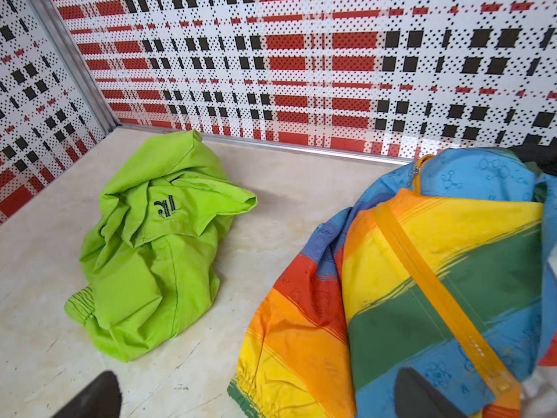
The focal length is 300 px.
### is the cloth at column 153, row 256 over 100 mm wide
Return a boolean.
true

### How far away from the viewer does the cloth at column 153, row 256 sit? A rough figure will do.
36 cm

